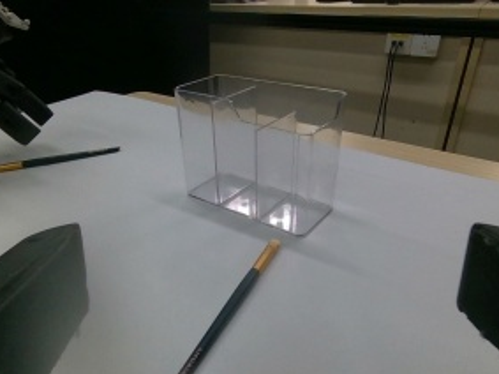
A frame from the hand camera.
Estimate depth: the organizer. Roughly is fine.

27 centimeters

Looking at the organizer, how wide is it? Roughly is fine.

13 centimeters

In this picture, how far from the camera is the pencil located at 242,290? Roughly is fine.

25 centimeters

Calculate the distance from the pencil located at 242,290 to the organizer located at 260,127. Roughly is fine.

11 centimeters

